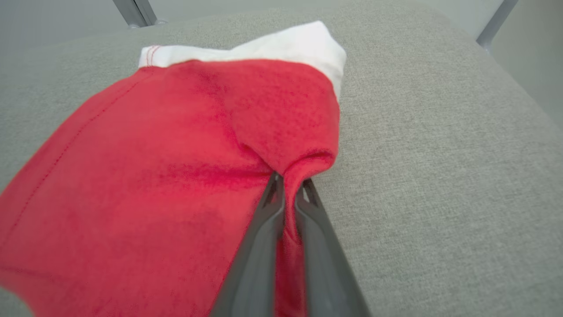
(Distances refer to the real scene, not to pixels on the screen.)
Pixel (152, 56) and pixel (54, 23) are 0.62 m apart.
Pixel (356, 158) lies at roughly 0.16 m from the camera.
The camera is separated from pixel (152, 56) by 0.15 m.
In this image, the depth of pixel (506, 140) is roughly 0.16 m.
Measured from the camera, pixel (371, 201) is 0.14 m away.
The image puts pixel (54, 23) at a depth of 0.48 m.
